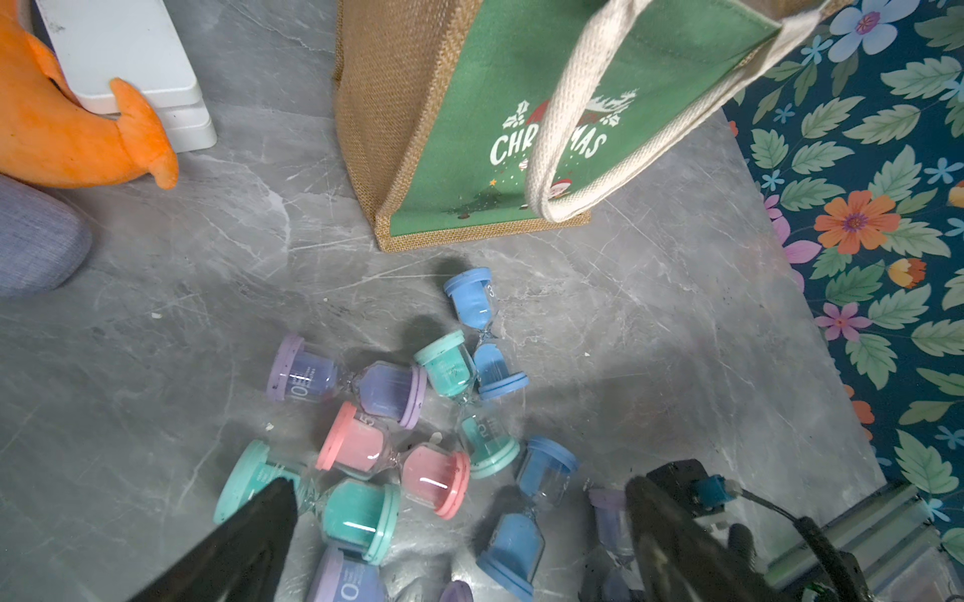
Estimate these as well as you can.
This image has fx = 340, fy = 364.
on the wrist cam picture how far up or down is the orange plush from where the fingers aim
(in m)
Answer:
0.075 up
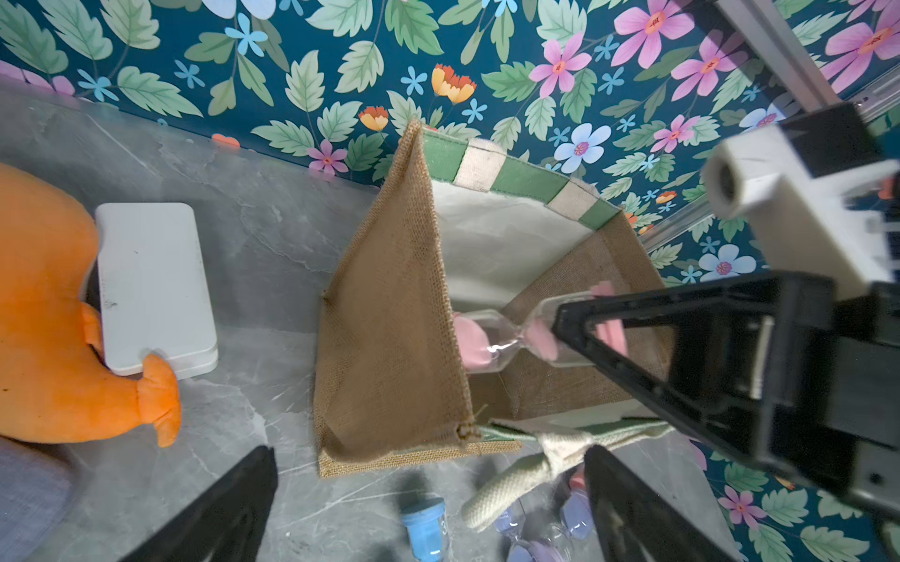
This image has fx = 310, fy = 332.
on the wrist cam picture how far up or down is the canvas bag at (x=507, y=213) from where the fingers aim
(in m)
Answer:
0.005 up
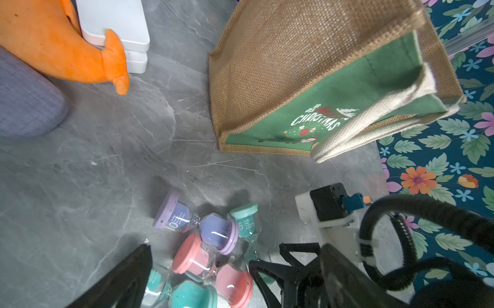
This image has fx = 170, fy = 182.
on the wrist cam picture how far up or down is the orange plush toy from where the fingers aim
(in m)
Answer:
0.113 up
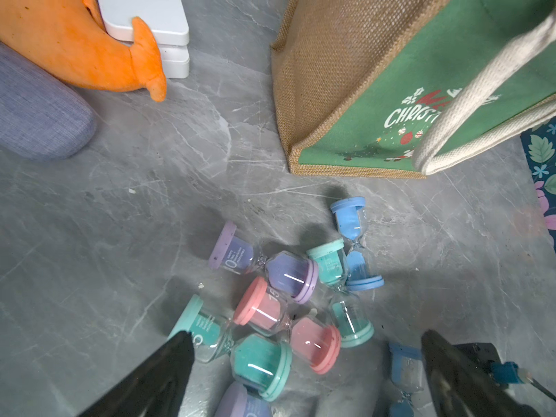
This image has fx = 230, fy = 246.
on the wrist cam picture how far up or down is the orange plush from where the fingers aim
(in m)
Answer:
0.122 up
